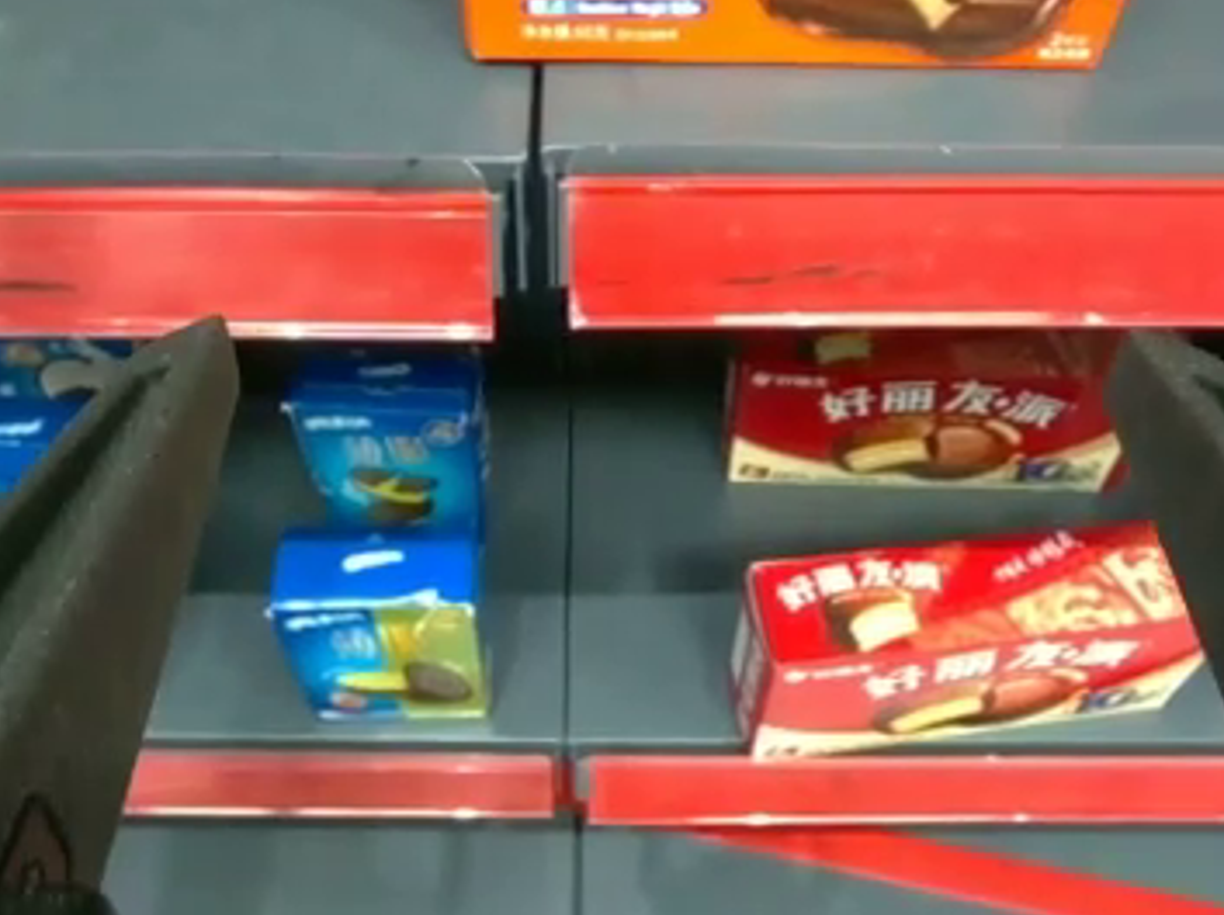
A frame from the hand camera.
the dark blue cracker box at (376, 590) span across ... 9.6 cm
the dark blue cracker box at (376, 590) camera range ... 53.2 cm
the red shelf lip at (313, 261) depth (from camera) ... 29.4 cm
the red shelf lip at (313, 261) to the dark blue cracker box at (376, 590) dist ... 27.1 cm
